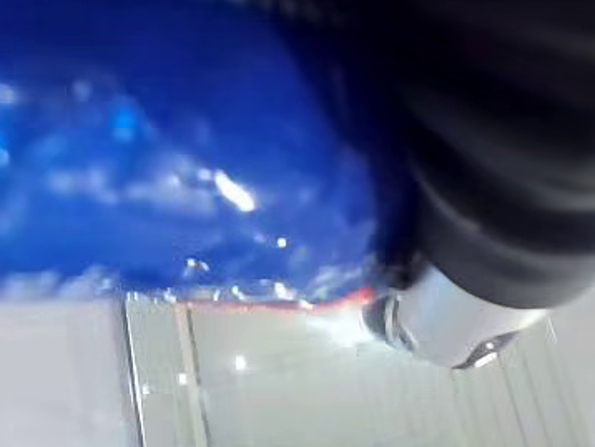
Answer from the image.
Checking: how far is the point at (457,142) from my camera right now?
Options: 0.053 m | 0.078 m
0.078 m
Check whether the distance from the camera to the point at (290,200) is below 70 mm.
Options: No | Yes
No
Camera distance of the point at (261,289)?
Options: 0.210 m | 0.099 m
0.099 m
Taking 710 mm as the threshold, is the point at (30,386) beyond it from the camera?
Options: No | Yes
No
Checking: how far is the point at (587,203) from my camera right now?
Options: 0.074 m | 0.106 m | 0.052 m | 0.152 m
0.074 m
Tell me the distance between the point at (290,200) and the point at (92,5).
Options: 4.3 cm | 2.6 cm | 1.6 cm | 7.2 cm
4.3 cm
